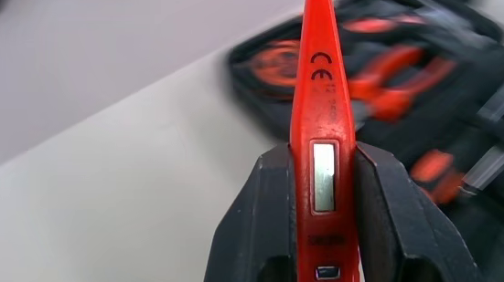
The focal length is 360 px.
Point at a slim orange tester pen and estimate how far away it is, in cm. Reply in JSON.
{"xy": [320, 144], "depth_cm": 9.0}
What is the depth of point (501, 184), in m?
0.224
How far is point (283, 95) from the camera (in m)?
0.250
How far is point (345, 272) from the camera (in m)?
0.087
